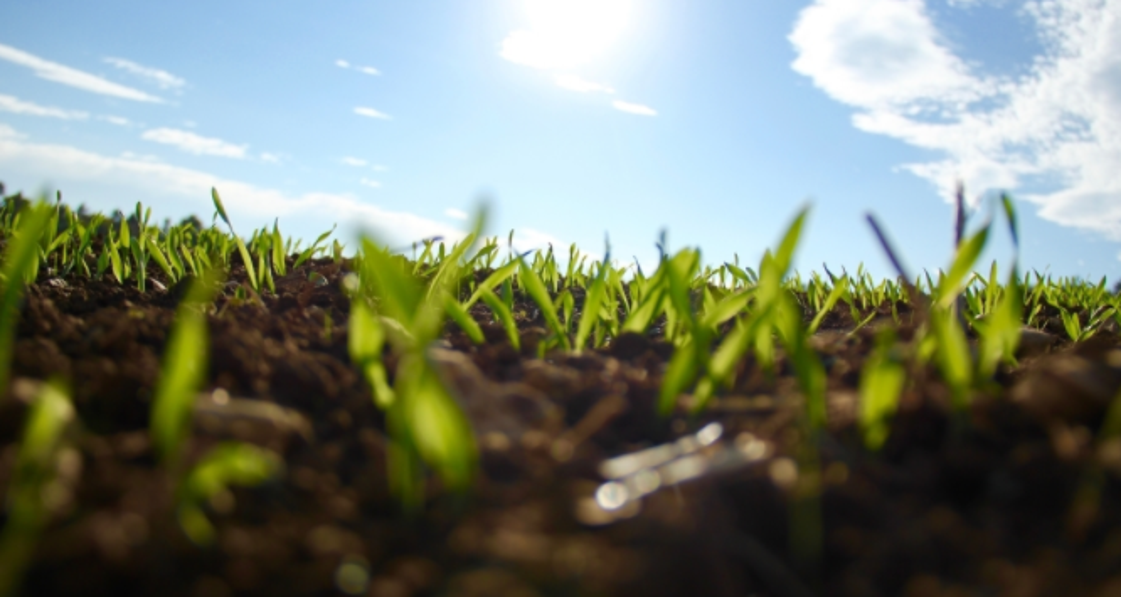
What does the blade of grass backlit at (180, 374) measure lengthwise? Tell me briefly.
close to 2.0 inches
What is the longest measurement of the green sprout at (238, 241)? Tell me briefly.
Roughly 3.0 inches at its longest.
